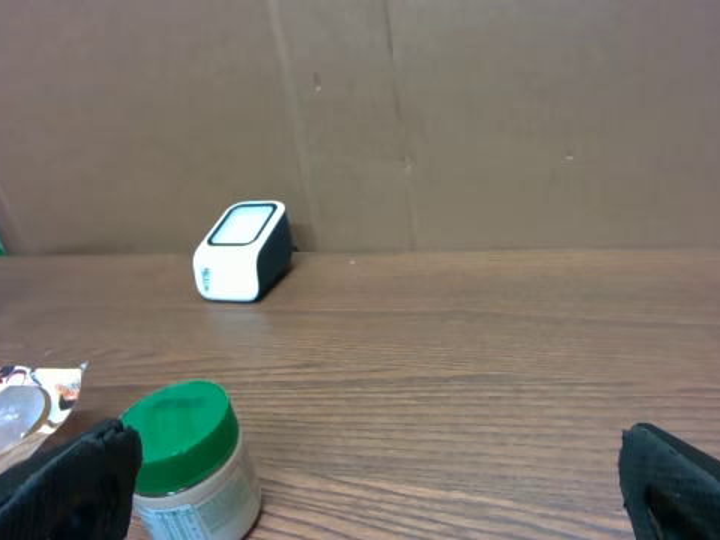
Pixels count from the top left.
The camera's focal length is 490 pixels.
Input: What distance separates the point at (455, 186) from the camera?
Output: 23.8 in.
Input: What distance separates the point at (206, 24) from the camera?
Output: 24.5 in.
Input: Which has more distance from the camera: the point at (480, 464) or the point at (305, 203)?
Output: The point at (305, 203).
